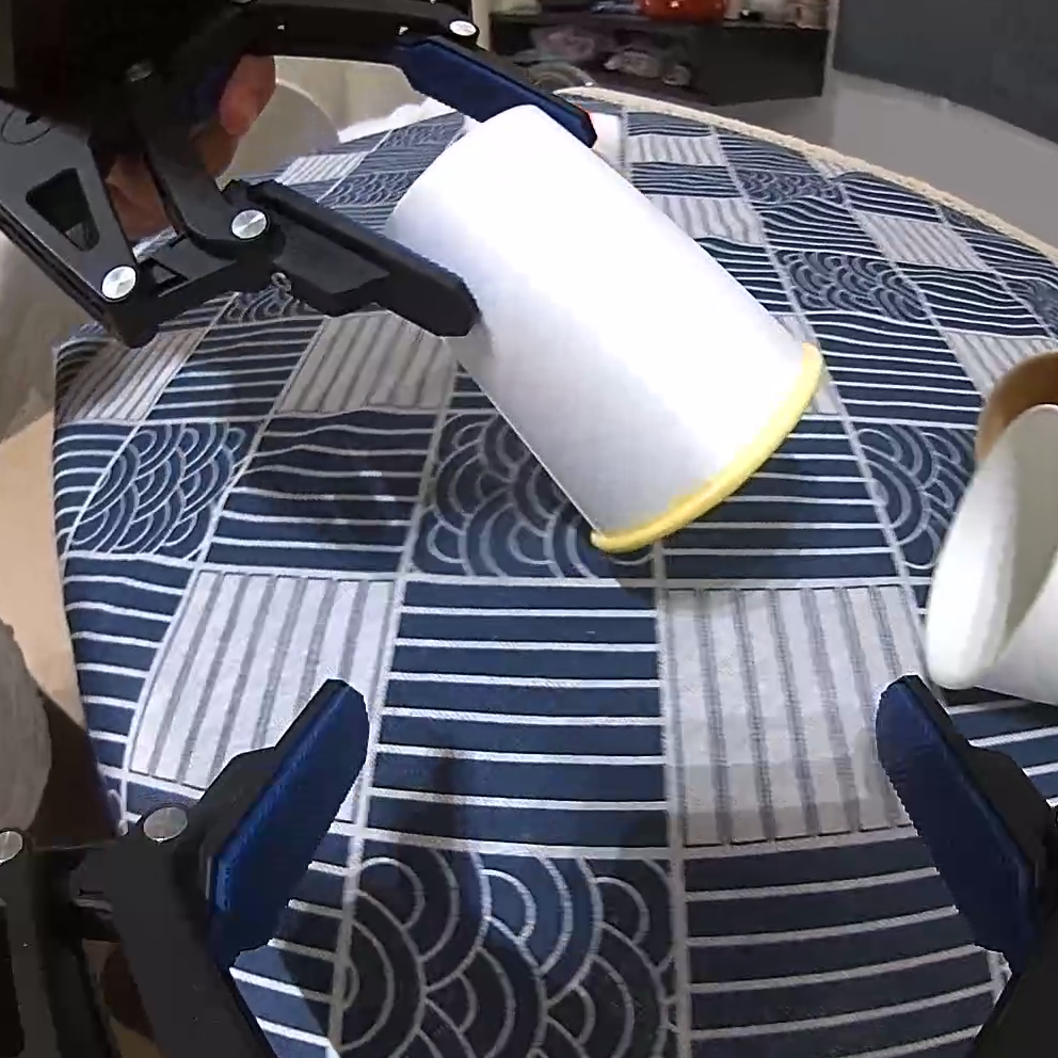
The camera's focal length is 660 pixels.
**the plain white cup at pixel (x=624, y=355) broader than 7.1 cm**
no

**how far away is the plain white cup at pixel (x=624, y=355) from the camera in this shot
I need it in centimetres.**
about 12.3 cm

